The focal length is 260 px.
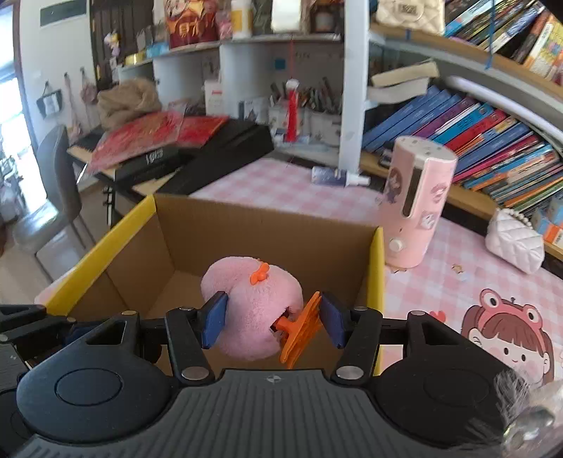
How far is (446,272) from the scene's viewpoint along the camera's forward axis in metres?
0.319

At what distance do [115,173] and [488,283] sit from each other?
2.424 feet

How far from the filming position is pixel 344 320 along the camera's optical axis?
0.313ft

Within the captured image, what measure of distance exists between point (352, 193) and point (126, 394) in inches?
19.42

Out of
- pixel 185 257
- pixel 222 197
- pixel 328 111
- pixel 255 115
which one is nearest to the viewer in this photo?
pixel 185 257

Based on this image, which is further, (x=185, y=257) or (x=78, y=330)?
(x=185, y=257)

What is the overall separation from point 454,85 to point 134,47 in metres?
1.699

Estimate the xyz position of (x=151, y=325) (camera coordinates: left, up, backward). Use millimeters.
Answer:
(45, -34, -86)

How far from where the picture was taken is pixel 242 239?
0.864ft

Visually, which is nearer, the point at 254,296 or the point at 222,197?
the point at 254,296

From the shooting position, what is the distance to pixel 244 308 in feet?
0.421

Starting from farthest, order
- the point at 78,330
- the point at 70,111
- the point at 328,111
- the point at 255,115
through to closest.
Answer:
the point at 70,111 → the point at 255,115 → the point at 328,111 → the point at 78,330

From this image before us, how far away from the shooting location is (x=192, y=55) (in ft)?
2.867

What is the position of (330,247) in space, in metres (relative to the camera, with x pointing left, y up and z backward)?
(-0.054, -0.011, -0.239)

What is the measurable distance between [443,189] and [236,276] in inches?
10.03

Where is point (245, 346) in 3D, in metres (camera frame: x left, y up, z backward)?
(0.014, -0.057, -0.126)

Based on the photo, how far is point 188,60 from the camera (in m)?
0.877

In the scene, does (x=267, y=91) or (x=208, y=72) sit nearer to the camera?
(x=267, y=91)

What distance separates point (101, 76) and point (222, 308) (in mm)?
2446

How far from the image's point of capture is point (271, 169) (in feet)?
1.887

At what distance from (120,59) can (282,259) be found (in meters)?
1.928

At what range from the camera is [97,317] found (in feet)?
0.648

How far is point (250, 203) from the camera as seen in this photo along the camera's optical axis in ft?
1.527
